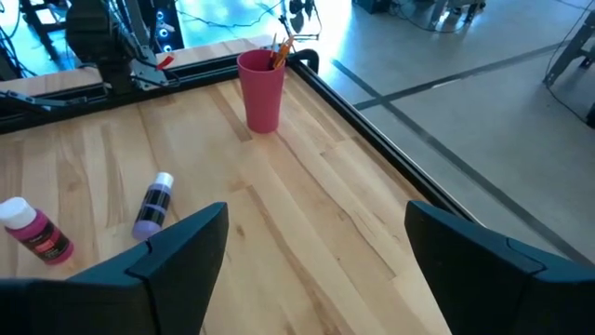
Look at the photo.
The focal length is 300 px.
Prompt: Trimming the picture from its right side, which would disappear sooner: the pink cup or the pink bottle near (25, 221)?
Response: the pink cup

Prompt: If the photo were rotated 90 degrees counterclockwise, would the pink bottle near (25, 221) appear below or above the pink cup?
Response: below

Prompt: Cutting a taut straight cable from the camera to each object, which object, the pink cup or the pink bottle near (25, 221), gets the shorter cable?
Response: the pink bottle

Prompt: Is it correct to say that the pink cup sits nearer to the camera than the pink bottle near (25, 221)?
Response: no

